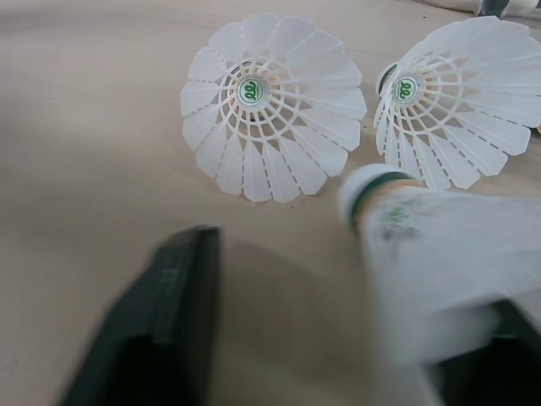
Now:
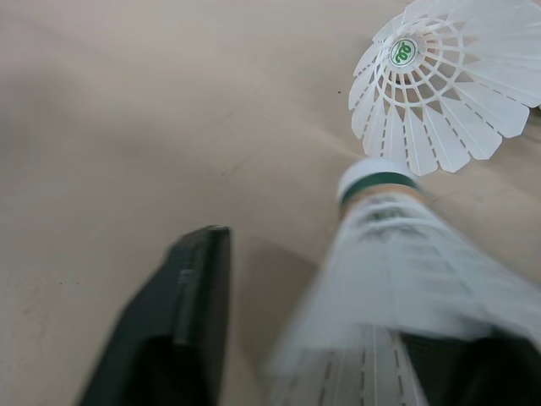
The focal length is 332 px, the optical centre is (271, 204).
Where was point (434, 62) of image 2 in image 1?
[434, 96]
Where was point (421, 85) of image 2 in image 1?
[423, 117]
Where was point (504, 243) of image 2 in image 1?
out of view
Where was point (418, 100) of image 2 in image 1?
[423, 129]
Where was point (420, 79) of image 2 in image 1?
[421, 111]
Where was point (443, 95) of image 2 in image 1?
[445, 123]
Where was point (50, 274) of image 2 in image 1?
[73, 357]
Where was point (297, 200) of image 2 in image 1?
[347, 230]
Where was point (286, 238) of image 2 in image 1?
[354, 269]
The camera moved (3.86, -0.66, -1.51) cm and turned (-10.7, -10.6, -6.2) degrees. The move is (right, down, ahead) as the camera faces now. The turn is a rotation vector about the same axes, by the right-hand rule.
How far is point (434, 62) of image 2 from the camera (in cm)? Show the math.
In image 1: (434, 96)
Lens distortion: small
With the camera's turn undone = (434, 96) rotated by (10.7, 10.6, 6.2) degrees = (556, 29)
Disparity in x = 556 - 434 = 122 px
Pixels from centre = 556 - 271 = 285 px
Depth = (focal length * move right - pixels from centre * move ahead) / disparity = (332 * 3.86 - 285 * (-1.51)) / 122 = (1281.52 - (-430.35)) / 122 = 1711.87 / 122 = 14.0 cm
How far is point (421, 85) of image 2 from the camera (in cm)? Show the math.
In image 1: (423, 117)
Lens distortion: small
With the camera's turn undone = (423, 117) rotated by (10.7, 10.6, 6.2) degrees = (535, 56)
Disparity in x = 535 - 421 = 114 px
Pixels from centre = 535 - 271 = 264 px
Depth = (focal length * move right - pixels from centre * move ahead) / disparity = (332 * 3.86 - 264 * (-1.51)) / 114 = (1281.52 - (-398.64)) / 114 = 1680.16 / 114 = 14.7 cm
